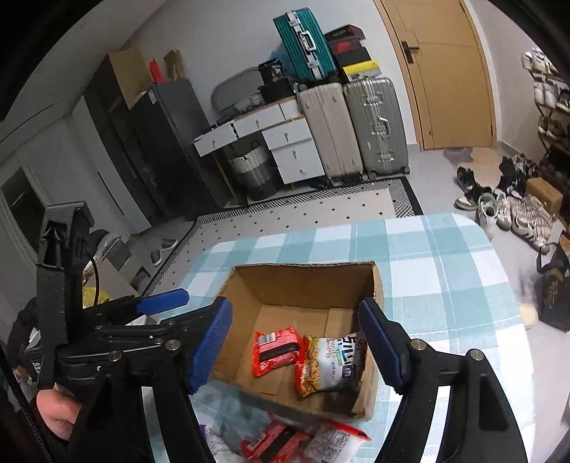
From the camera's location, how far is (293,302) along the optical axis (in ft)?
1.17

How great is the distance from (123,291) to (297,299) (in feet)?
4.71

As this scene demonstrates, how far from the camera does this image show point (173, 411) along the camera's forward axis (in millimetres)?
43

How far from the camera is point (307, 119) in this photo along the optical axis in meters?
1.53

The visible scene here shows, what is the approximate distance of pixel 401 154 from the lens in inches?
60.44

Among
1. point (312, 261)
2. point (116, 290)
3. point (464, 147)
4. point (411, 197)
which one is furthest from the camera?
point (464, 147)

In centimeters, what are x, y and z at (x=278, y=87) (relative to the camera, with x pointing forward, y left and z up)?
(143.9, 13.3, 130.0)

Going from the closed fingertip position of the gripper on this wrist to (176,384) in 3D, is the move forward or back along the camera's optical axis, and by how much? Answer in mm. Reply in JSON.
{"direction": "back", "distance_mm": 76}

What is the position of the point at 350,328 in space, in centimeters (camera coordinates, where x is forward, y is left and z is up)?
(29.8, -8.1, -12.0)

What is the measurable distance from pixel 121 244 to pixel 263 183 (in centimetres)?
149.8

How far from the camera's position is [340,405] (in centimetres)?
21.2

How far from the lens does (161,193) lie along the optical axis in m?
2.34

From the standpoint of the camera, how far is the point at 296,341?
0.29 m

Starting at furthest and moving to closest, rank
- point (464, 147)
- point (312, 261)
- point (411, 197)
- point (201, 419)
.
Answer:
point (464, 147)
point (411, 197)
point (312, 261)
point (201, 419)

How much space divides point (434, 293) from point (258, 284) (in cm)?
28.3

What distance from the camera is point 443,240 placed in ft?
1.18

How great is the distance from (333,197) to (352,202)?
20.0 centimetres

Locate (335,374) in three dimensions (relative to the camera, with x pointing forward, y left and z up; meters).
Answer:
(0.230, -0.049, -0.156)

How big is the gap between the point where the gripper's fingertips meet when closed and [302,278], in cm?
17.2

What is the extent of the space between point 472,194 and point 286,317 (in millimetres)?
1436

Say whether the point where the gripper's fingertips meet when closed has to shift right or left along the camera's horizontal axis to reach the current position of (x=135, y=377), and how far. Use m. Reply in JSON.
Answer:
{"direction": "left", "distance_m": 0.061}

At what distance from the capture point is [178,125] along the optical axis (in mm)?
1664

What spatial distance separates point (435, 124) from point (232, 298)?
9.121 ft

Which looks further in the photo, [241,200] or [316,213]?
[241,200]

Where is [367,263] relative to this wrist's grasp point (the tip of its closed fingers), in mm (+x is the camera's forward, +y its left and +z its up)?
(116, -83, 17)

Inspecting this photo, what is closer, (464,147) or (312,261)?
(312,261)

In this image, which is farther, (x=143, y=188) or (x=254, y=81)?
(x=143, y=188)
